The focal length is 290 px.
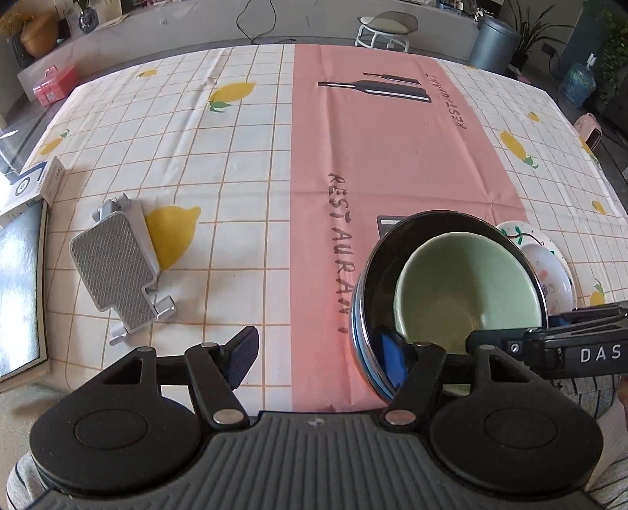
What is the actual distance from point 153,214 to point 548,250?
0.43 metres

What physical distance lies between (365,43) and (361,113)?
4.162 feet

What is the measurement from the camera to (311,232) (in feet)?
0.88

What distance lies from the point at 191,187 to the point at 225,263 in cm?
10.0

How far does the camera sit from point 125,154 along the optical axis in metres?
0.30

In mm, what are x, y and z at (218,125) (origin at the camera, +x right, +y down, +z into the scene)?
(-122, -174, 329)

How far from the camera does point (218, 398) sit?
0.215 ft

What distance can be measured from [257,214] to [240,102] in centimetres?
19.7

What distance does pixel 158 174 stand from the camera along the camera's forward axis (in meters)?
0.29

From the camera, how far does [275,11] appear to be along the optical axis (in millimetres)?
1129

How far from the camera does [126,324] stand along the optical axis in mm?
207

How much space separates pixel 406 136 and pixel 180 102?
32.3 centimetres

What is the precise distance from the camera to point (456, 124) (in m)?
0.36

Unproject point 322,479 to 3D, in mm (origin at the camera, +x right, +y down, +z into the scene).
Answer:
(1, 38, 41)

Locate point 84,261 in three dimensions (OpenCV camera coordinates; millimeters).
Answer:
(-190, -1, 187)

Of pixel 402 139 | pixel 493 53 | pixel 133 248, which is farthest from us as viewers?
pixel 493 53

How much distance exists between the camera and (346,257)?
0.846 ft

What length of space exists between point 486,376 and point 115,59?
6.861 feet

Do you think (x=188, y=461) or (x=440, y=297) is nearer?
(x=188, y=461)

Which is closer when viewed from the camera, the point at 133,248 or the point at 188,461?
the point at 188,461

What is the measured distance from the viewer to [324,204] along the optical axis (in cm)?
28.1

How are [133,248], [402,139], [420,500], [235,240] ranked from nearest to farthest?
[420,500] < [133,248] < [235,240] < [402,139]

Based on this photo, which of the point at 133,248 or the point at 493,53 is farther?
the point at 493,53
